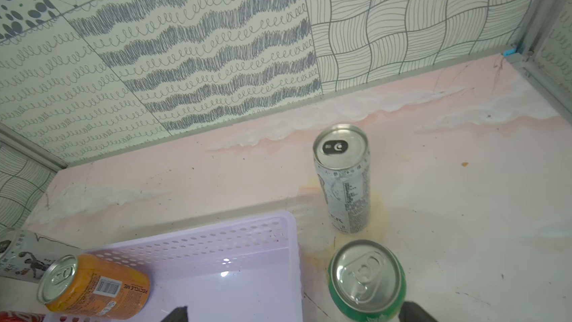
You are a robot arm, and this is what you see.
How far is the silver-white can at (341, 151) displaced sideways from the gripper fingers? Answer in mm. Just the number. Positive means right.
45
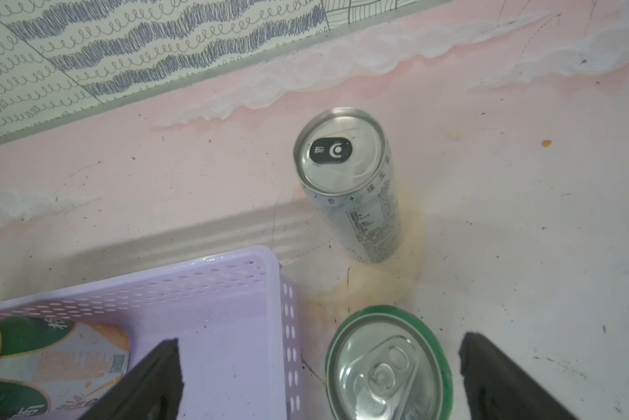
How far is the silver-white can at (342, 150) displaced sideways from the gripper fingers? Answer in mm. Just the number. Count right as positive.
12
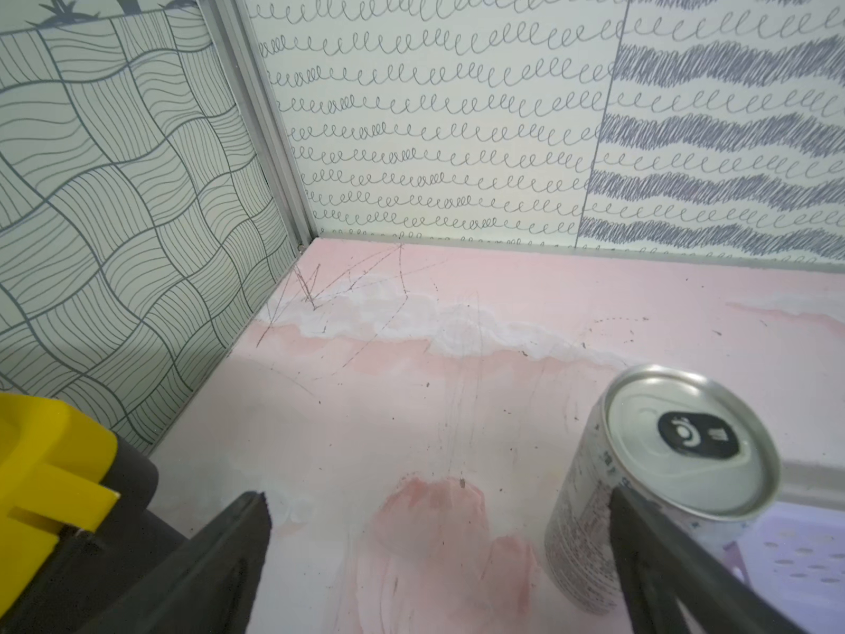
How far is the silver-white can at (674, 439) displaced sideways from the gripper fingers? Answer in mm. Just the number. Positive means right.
81
